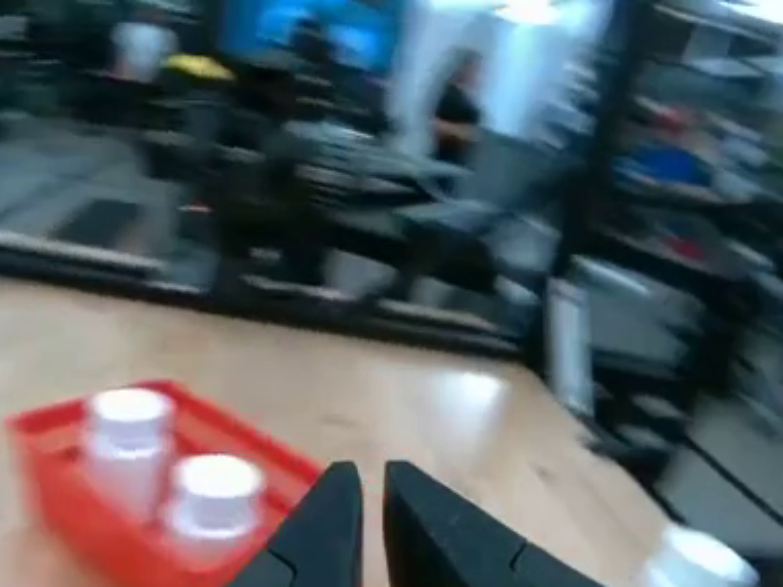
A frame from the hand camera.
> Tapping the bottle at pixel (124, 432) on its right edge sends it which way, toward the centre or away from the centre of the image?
away from the centre
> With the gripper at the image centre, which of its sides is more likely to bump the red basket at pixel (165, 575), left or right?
left
